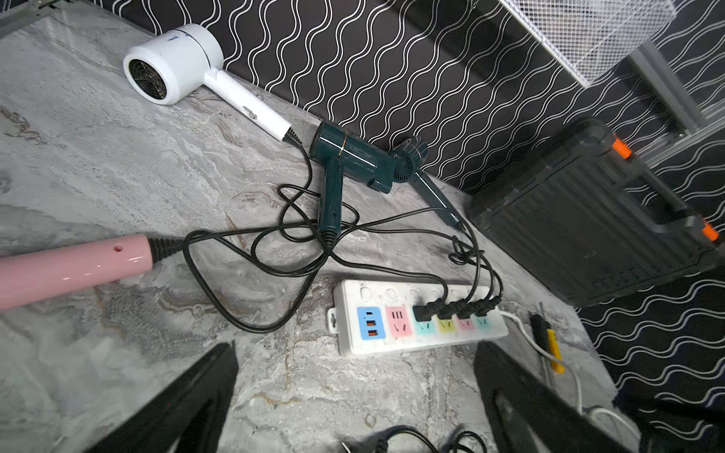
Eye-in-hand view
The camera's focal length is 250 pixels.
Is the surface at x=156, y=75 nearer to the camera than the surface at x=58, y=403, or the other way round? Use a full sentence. Checking the surface at x=58, y=403 against the surface at x=156, y=75, the one with less depth is the surface at x=58, y=403.
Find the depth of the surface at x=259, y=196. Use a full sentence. Measured from the camera, the surface at x=259, y=196 is 34.5 cm away.
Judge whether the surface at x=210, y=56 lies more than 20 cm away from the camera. yes
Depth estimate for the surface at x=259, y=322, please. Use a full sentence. The z-distance from the camera to the surface at x=259, y=322 is 26.3 cm.
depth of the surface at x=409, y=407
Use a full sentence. The camera is separated from the surface at x=409, y=407 by 29.4 cm.
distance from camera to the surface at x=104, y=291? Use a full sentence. Seen from the camera, the surface at x=104, y=291 lies at a depth of 21.3 cm.
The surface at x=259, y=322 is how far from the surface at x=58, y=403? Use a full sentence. A string stretched from the surface at x=58, y=403 to the surface at x=259, y=322 would measure 13.7 cm.
